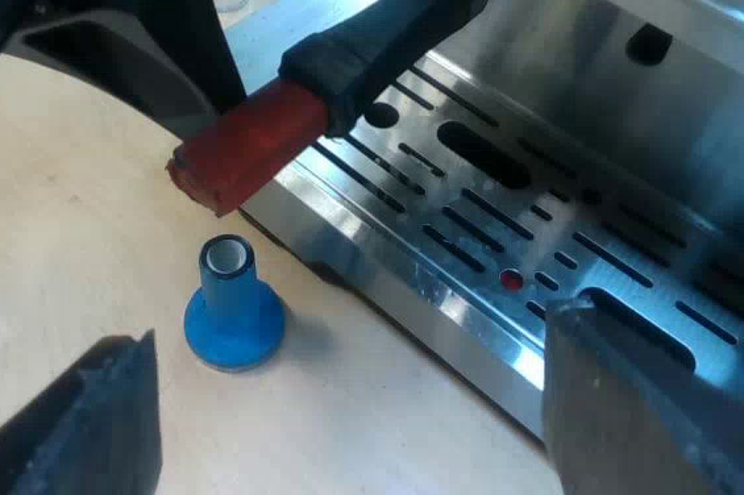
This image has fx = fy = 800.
Carrying the handle to the espresso machine at column 611, row 113 means a horizontal move to the right in the frame.
If the robot picked up the espresso machine at column 611, row 113, it would carry it to the blue tamper by moving it to the left in the frame.
the blue tamper is the destination; in depth from the camera, the handle goes farther
Toward the handle, the blue tamper must move in the image in this vertical direction: up.
